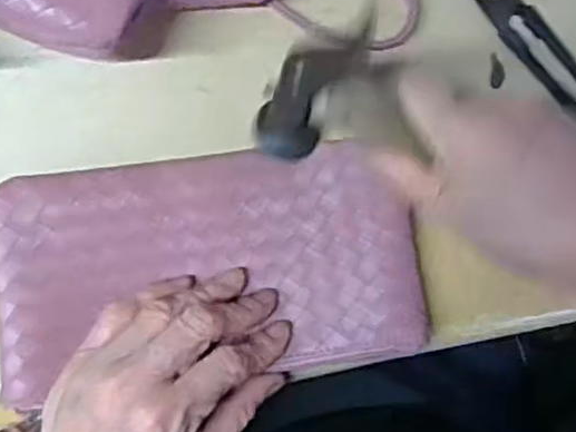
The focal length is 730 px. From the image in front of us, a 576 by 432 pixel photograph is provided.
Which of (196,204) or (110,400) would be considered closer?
(110,400)

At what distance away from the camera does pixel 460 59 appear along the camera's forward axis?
1.304 feet

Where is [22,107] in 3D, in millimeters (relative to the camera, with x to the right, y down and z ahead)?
(-134, -54, 383)

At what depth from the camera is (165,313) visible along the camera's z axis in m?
0.332

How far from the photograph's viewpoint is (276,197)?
379 mm

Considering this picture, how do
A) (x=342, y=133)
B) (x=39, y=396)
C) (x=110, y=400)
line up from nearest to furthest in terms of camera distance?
1. (x=110, y=400)
2. (x=39, y=396)
3. (x=342, y=133)

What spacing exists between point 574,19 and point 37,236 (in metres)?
0.296

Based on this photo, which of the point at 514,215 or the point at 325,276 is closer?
the point at 514,215

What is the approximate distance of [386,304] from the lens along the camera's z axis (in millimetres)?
357

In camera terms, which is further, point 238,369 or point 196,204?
point 196,204

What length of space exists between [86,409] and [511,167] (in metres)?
0.211

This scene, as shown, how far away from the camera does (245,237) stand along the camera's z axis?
372 mm

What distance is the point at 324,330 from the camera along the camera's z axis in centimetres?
36.1

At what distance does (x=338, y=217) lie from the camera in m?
0.372

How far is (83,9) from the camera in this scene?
32.0 centimetres

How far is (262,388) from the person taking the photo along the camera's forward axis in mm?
354

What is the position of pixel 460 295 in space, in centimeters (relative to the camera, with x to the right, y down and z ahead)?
(9.1, 4.2, 38.3)

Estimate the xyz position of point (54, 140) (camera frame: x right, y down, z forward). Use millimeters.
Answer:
(-120, -38, 387)

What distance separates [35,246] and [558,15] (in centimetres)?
29.3

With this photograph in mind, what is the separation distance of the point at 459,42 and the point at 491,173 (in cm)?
10.8

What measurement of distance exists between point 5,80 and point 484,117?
23.5 cm

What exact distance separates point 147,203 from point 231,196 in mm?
42

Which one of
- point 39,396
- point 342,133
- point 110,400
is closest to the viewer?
point 110,400
